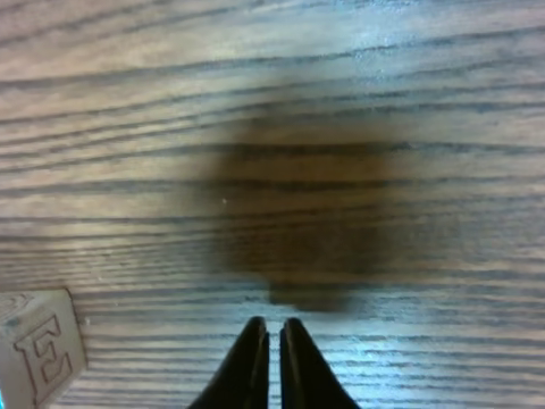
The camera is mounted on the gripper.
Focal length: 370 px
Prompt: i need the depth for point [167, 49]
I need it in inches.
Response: ~4 in

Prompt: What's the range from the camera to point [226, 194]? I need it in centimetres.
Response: ~10 cm

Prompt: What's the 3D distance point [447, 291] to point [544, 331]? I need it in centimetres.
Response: ~3 cm

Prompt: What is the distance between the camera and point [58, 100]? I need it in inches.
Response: ~4 in

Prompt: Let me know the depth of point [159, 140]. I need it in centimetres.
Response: ~10 cm

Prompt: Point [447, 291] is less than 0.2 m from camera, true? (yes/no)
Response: Yes

